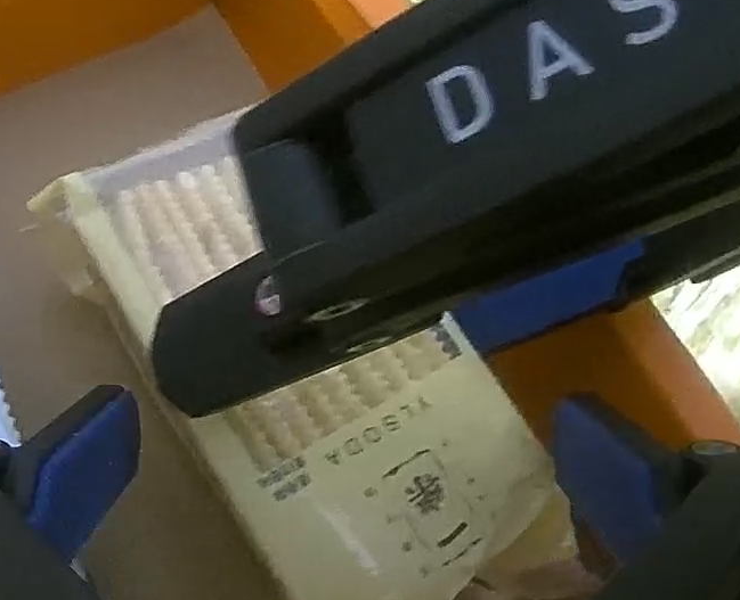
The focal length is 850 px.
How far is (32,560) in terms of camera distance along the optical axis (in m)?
0.076

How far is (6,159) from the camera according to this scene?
20.2cm

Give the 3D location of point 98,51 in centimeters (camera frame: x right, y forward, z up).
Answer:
(-7.5, 22.1, 6.7)

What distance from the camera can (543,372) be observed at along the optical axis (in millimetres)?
228

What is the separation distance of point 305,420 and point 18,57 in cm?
12.1

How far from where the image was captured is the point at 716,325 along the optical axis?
0.914 ft

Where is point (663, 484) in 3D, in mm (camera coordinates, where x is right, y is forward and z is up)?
(37, 102, -24)

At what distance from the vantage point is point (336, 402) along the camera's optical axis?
170 millimetres

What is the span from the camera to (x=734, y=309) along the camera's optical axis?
0.937 ft

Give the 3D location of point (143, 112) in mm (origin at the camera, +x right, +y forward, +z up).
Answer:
(-61, 221, 50)

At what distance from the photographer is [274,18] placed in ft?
0.745

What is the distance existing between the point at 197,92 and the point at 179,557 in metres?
0.126

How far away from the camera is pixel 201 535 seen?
0.598 ft

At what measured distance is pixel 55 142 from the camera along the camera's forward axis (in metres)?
0.209
